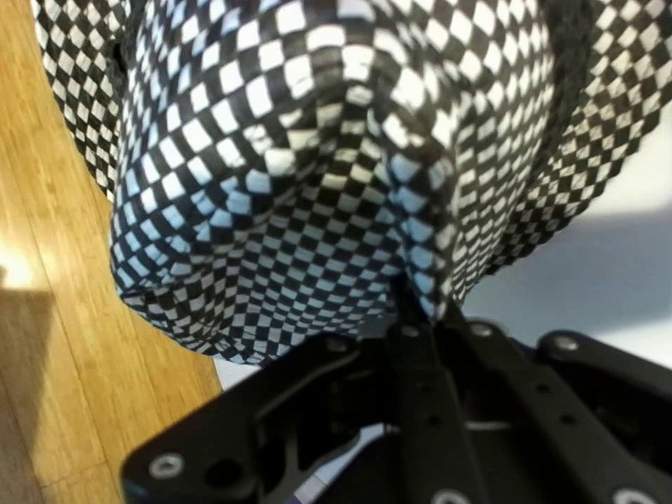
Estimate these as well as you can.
Between the spot at x=484, y=358 and the spot at x=205, y=386, the nearer to the camera turns out to be the spot at x=484, y=358.
The scene depth at the spot at x=55, y=111 is 46 inches.
Judging by eye, the spot at x=94, y=248 is 47 inches from the camera.
The spot at x=337, y=398 is at a depth of 5 inches.
